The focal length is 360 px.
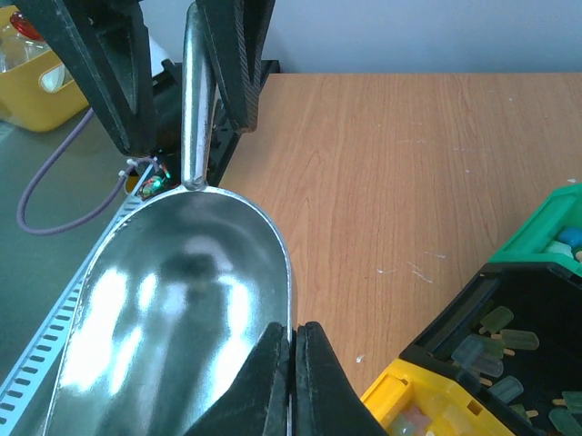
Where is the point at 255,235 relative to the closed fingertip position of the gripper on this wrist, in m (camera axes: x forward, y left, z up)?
(0.011, 0.012, 0.028)

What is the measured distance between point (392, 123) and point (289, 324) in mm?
459

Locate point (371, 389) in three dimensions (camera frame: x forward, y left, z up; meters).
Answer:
(0.263, -0.059, -0.128)

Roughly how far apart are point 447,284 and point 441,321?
0.063 m

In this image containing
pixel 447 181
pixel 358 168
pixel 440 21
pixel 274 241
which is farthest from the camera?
pixel 440 21

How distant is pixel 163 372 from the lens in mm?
110

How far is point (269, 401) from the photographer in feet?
0.205

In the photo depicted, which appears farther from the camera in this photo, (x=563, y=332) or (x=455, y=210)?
(x=455, y=210)

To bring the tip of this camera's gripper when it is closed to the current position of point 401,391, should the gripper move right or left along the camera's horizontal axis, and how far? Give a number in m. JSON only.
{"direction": "right", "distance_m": 0.077}

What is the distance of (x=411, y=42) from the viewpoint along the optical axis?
579 millimetres

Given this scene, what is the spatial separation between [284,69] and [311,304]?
0.487 meters

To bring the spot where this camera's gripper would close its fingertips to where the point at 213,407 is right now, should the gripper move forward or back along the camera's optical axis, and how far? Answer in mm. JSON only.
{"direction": "back", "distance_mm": 37}

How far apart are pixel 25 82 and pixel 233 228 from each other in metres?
0.647

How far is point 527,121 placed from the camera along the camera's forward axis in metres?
0.462

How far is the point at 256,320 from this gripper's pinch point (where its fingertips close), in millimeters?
19

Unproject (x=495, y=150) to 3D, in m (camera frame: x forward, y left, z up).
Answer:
(0.439, -0.253, 0.083)

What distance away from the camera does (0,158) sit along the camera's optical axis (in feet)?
1.938

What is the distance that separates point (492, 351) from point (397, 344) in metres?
0.075

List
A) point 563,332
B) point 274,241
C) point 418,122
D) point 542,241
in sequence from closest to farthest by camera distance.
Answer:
point 274,241 → point 563,332 → point 542,241 → point 418,122

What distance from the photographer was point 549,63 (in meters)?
0.555

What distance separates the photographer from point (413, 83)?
0.550 metres

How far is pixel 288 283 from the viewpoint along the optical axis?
0.095m

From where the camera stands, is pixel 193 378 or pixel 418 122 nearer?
pixel 193 378

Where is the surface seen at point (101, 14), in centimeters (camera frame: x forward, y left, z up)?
(13.6, 7.4, 7.9)

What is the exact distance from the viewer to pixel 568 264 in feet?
0.832

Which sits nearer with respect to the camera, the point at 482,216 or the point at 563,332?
the point at 563,332

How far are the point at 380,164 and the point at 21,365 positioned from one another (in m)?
0.451
